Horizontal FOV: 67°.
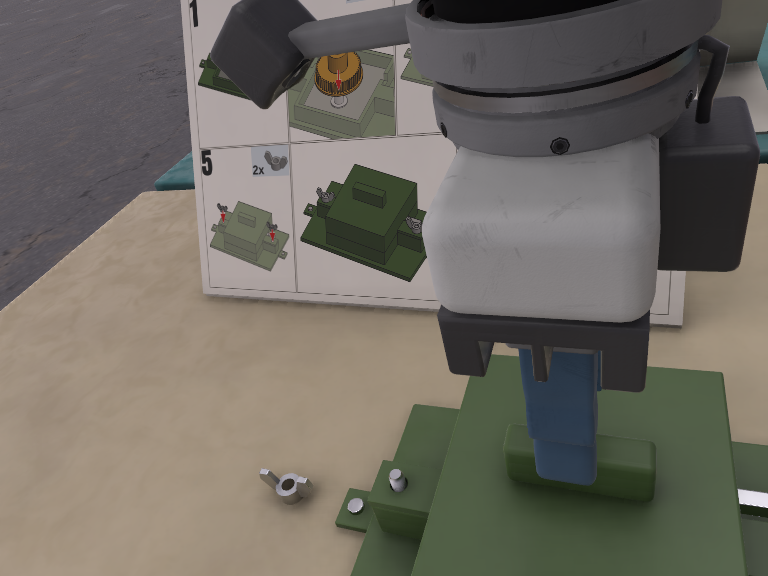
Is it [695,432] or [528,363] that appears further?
[695,432]

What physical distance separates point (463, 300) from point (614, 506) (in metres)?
0.16

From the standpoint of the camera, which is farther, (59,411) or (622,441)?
(59,411)

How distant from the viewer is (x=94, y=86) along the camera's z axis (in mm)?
5041

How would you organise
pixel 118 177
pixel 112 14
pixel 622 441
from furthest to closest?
pixel 112 14 > pixel 118 177 > pixel 622 441

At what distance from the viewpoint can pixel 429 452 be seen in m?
0.36

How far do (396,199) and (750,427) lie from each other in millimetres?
285

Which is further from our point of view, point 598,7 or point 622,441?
point 622,441

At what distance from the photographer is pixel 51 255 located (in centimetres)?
250.2

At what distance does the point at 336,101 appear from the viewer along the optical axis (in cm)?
47.3

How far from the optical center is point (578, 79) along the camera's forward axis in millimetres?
112

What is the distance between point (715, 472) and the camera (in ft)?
0.79

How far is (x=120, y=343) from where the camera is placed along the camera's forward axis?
541mm

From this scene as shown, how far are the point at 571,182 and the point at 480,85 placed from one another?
0.03m

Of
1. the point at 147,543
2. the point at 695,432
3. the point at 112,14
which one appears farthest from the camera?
the point at 112,14

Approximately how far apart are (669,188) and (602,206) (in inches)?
1.62

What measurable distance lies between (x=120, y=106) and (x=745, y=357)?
15.391 ft

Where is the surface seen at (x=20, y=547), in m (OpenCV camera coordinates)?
(-0.241, 0.172, 0.382)

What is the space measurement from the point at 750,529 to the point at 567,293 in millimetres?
206

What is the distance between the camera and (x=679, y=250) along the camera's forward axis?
148 mm

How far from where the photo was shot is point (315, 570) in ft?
1.06

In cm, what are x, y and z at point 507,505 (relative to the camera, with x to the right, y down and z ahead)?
(5.4, 9.4, 25.0)

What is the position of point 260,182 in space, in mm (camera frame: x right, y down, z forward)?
(-111, -95, 517)
